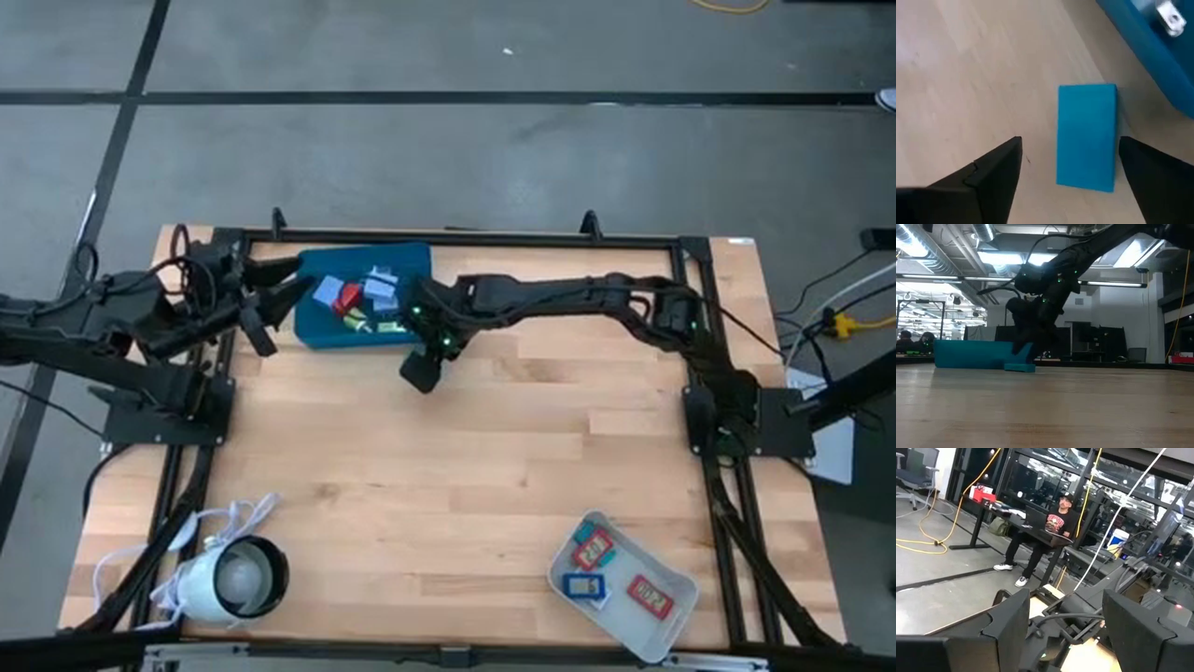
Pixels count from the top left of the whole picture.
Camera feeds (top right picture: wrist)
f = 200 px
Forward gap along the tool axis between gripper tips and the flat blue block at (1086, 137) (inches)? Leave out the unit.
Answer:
0.2
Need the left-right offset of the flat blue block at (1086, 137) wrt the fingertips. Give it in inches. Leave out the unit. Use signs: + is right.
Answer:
0.3
